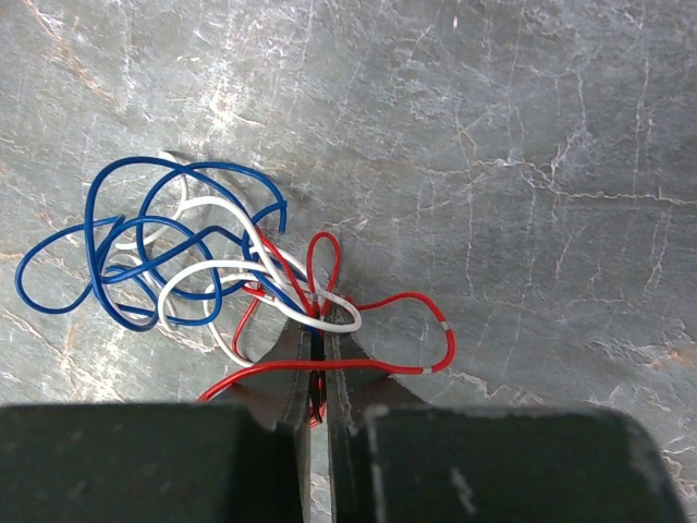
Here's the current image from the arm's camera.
Depth comparison between pixel column 11, row 218 and pixel column 268, row 123: which is farther?
Pixel column 11, row 218.

Can you tell how far pixel column 110, row 183 is from the camera?
6.0 inches.

distance camera pixel column 427, row 216
5.4 inches.

Estimate the distance that separates pixel column 110, row 183 and pixel column 11, row 218.
1.8 inches.

camera to pixel column 621, row 137 distance pls
4.8 inches.

Say the depth of pixel column 637, row 396.
5.7 inches.

Please report the distance between the lens and pixel column 645, row 100.
4.7 inches.

